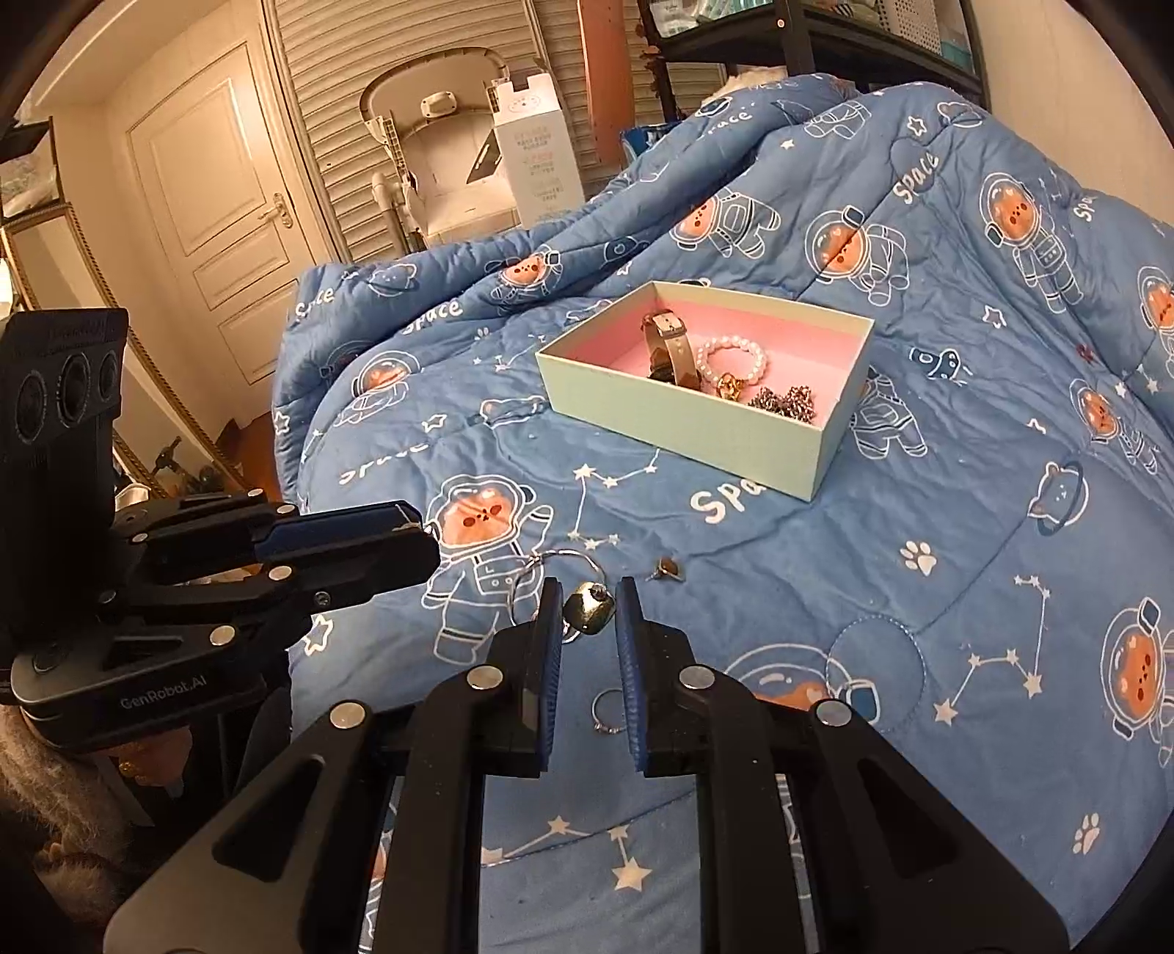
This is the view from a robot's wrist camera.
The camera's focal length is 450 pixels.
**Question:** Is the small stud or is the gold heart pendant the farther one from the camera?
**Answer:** small stud

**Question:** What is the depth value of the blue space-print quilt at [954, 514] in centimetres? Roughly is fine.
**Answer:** 19

